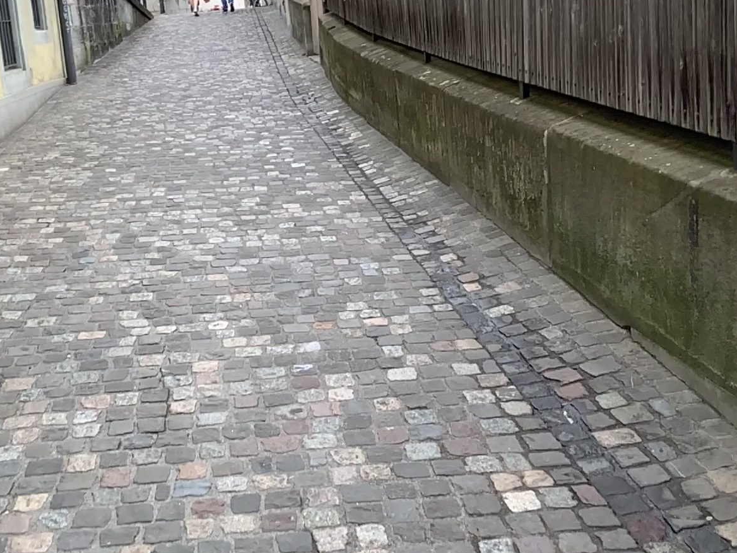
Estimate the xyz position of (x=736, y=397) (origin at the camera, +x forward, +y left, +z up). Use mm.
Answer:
(3023, -1055, -344)

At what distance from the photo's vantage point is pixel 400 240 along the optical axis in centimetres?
492

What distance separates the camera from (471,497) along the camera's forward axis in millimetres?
2730

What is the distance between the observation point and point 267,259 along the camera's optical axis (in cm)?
471

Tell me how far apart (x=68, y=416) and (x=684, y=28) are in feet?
7.52

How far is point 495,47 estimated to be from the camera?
16.4 ft

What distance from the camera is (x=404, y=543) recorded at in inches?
99.7

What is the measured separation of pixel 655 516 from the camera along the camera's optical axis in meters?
2.62

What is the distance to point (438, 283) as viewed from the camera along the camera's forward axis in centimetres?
431

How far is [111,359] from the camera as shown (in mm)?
3629

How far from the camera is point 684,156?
3251 mm

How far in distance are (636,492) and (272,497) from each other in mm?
954

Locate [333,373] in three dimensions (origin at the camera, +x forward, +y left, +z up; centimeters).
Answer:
(349, 12, -33)

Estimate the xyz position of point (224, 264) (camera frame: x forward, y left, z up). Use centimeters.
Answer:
(466, 67, 5)

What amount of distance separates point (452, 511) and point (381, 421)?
0.54 m

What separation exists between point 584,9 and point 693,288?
1.32 m
